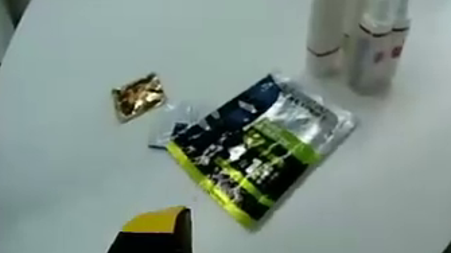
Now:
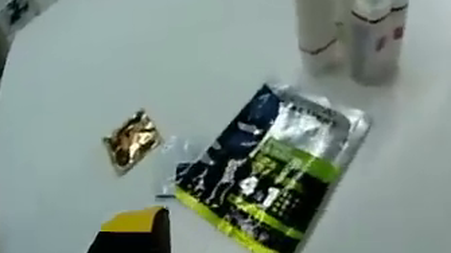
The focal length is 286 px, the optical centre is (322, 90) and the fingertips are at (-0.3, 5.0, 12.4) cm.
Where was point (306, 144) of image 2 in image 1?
[296, 129]
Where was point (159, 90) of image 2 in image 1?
[173, 60]
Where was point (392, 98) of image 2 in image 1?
[381, 108]
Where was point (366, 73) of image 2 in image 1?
[362, 83]
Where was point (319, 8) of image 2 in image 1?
[331, 18]
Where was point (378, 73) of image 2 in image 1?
[373, 85]
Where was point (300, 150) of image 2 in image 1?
[290, 133]
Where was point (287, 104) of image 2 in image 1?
[286, 94]
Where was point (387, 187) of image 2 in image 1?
[360, 180]
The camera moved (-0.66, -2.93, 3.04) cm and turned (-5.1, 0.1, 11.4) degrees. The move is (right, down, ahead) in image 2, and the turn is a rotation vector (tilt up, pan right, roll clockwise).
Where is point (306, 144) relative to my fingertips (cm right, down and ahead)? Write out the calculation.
Same point in image 1: (296, 129)
Lens distortion: small
Corrected for the turn = (296, 129) rotated by (5.1, -0.1, -11.4) degrees = (301, 108)
Disparity in y = 108 - 144 = -36 px
Pixels from centre = 108 - 90 = 18 px
Depth = (focal length * move down - pixels from centre * move ahead) / disparity = (286 * (-2.93) - 18 * 3.04) / (-36) = (-837.98 - 54.72) / (-36) = -892.7 / (-36) = 24.8 cm
Right of the camera = (x - centre x) * depth / focal length = (306 - 322) * 24.8 / 286 = -1.4 cm
Down from the camera = (y - centre y) * depth / focal length = (144 - 90) * 24.8 / 286 = 4.7 cm
Offset = (right, down, depth) - fingertips = (-1.4, 4.7, 24.8) - (-0.3, 5.0, 12.4) = (-1.1, -0.3, 12.4) cm
Would the fingertips close on that exact spot? no
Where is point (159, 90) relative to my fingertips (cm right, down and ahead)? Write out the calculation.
Same point in image 1: (173, 60)
Lens distortion: large, but it mostly cancels out here
Corrected for the turn = (173, 60) rotated by (5.1, -0.1, -11.4) degrees = (166, 65)
Disparity in y = 65 - 90 = -25 px
Pixels from centre = 65 - 90 = -25 px
Depth = (focal length * move down - pixels from centre * move ahead) / disparity = (286 * (-2.93) - (-25) * 3.04) / (-25) = (-837.98 - (-76)) / (-25) = -761.98 / (-25) = 30.5 cm
Right of the camera ≈ -19.6 cm
Down from the camera ≈ 0.1 cm
Offset = (right, down, depth) - fingertips = (-19.6, 0.1, 30.5) - (-0.3, 5.0, 12.4) = (-19.3, -4.9, 18.1) cm
Would the fingertips close on that exact spot? no
